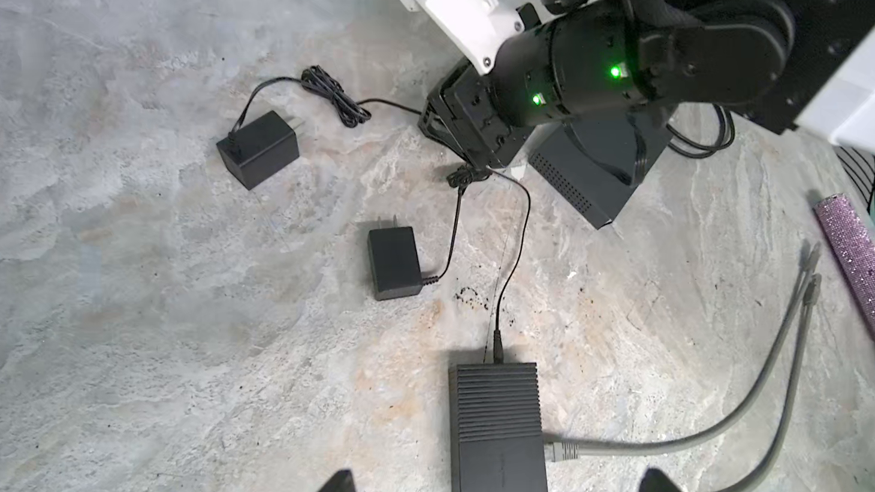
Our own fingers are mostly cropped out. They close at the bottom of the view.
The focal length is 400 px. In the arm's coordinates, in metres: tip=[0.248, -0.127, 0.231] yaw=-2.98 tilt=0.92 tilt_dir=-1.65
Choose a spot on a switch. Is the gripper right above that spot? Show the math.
Switch: at (500, 477)
Going straight down, the gripper lands at: (397, 460)
Offset right in the picture: about 0.069 m
Offset up in the picture: about -0.011 m
Picture right, in the arm's axes = (cos(yaw), sin(yaw)) = (cos(-2.98), sin(-2.98)) = (-0.987, -0.161)
Picture up, in the arm's axes = (-sin(yaw), cos(yaw)) = (0.161, -0.987)
Move = offset right * picture right + offset up * picture up = 0.069 * (-0.987, -0.161) + (-0.011) * (0.161, -0.987) = (-0.070, 0.000) m
Goal = tip + move = (0.248, -0.127) + (-0.070, 0.000) = (0.178, -0.127) m
Distance to move = sqrt((-0.070)^2 + 0.000^2) = 0.070 m
Lined up (within 0.02 m)? 0.070 >= 0.02, so no
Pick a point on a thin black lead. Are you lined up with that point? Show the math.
Thin black lead: at (497, 343)
Going straight down, the gripper lands at: (397, 460)
Offset right in the picture: about 0.071 m
Offset up in the picture: about 0.080 m
Picture right, in the arm's axes = (cos(yaw), sin(yaw)) = (cos(-2.98), sin(-2.98)) = (-0.987, -0.161)
Picture up, in the arm's axes = (-sin(yaw), cos(yaw)) = (0.161, -0.987)
Move = offset right * picture right + offset up * picture up = 0.071 * (-0.987, -0.161) + 0.080 * (0.161, -0.987) = (-0.057, -0.090) m
Goal = tip + move = (0.248, -0.127) + (-0.057, -0.090) = (0.191, -0.217) m
Distance to move = sqrt((-0.057)^2 + (-0.090)^2) = 0.107 m
Lined up (within 0.02 m)? 0.107 >= 0.02, so no
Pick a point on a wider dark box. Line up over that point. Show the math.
Wider dark box: at (596, 166)
Going straight down, the gripper lands at: (397, 460)
Offset right in the picture: about 0.176 m
Offset up in the picture: about 0.256 m
Picture right, in the arm's axes = (cos(yaw), sin(yaw)) = (cos(-2.98), sin(-2.98)) = (-0.987, -0.161)
Picture up, in the arm's axes = (-sin(yaw), cos(yaw)) = (0.161, -0.987)
Move = offset right * picture right + offset up * picture up = 0.176 * (-0.987, -0.161) + 0.256 * (0.161, -0.987) = (-0.132, -0.281) m
Goal = tip + move = (0.248, -0.127) + (-0.132, -0.281) = (0.116, -0.408) m
Distance to move = sqrt((-0.132)^2 + (-0.281)^2) = 0.310 m
Lined up already (within 0.02 m)? 0.310 >= 0.02, so no
